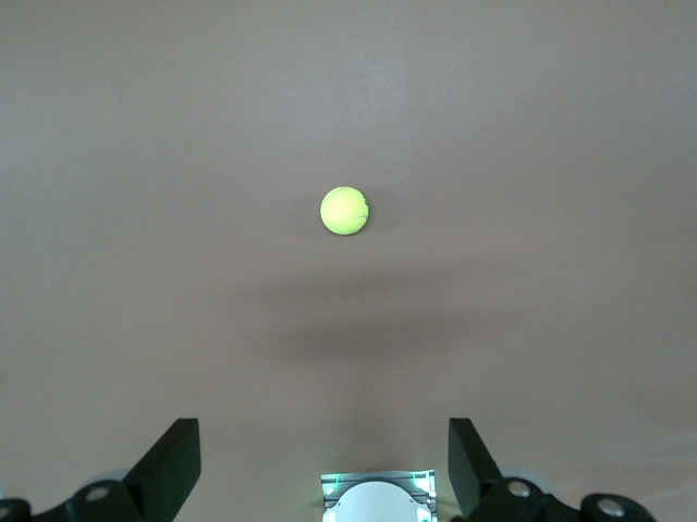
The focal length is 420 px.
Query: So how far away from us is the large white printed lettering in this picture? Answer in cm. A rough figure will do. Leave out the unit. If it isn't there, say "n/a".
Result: n/a
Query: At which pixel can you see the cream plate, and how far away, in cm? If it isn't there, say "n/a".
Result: n/a
Query: Locate the tennis ball and estimate the distance from the camera (cm). If it isn't there, say "n/a".
Result: 344,210, 57cm
Query: Need depth of point 37,26 from the camera. Answer in cm. A rough figure will do. Leave out the unit.
Result: 57
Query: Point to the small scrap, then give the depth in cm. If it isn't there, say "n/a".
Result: n/a
